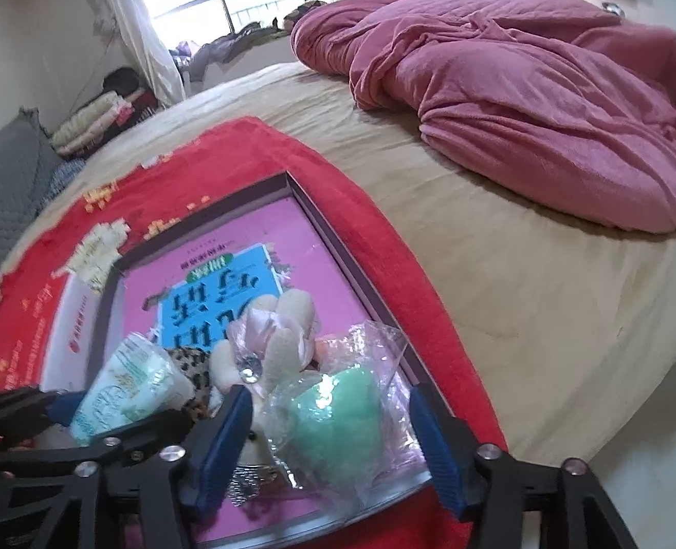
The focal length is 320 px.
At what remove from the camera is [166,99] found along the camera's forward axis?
186.4 centimetres

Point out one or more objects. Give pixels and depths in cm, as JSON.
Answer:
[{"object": "bagged green sponge", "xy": [341, 411], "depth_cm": 11.4}]

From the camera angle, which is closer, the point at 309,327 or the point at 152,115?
the point at 309,327

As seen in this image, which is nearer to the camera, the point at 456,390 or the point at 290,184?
the point at 456,390

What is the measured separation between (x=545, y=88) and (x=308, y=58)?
32.35 inches

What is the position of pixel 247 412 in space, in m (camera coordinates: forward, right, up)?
(0.104, -0.033, -0.050)

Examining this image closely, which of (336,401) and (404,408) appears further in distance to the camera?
(404,408)

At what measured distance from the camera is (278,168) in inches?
15.58

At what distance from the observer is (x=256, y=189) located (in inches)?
12.49

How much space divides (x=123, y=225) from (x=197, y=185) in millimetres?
142

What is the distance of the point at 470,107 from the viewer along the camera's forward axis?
0.898 feet

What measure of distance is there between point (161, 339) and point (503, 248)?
0.290 meters

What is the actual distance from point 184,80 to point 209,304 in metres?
2.788

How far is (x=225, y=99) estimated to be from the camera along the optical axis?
3.357ft

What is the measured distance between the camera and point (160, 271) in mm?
293

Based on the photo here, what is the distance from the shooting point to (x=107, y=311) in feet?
0.814

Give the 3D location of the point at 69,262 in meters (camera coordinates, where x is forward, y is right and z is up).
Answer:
(0.406, -0.471, 0.038)

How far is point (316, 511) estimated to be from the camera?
12.2cm
